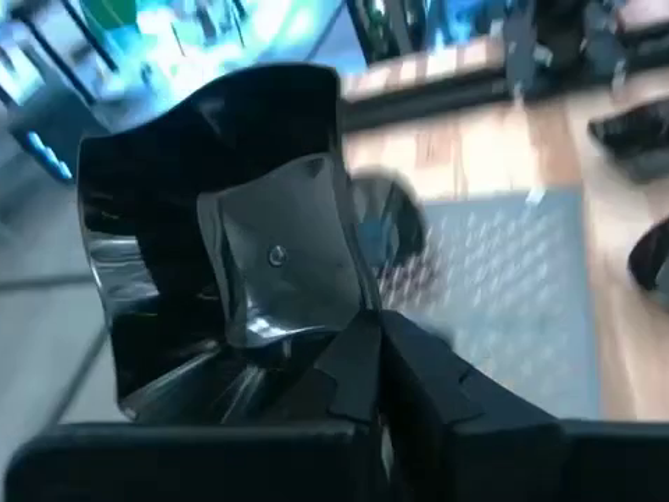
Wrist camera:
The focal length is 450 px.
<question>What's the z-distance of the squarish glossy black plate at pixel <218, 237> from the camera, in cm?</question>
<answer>I'd estimate 17.0 centimeters.</answer>
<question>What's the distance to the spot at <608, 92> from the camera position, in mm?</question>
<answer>The camera is 500 millimeters from the spot at <608, 92>.</answer>
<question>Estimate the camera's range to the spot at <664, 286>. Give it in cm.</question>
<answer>The depth is 31.5 centimeters.</answer>
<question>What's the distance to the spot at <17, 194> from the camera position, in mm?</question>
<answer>Approximately 3245 millimeters.</answer>
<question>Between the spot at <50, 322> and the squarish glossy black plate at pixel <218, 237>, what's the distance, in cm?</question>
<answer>That's roughly 236.7 centimeters.</answer>
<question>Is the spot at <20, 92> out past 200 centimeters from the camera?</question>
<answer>yep</answer>
